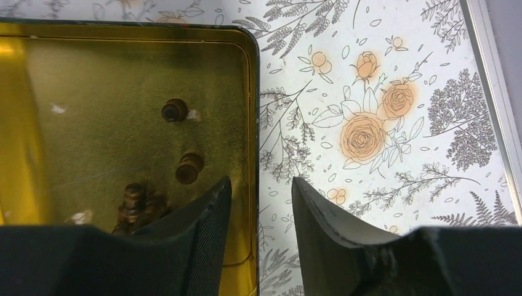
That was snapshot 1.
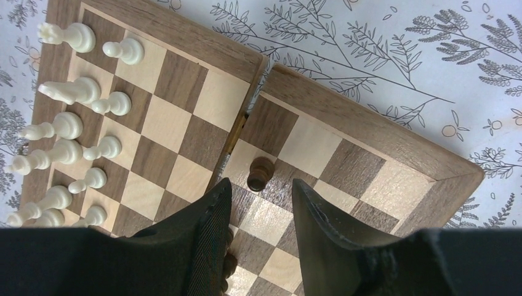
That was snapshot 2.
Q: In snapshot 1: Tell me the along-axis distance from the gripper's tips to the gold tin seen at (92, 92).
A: 58 millimetres
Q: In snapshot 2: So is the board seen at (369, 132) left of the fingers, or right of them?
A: right
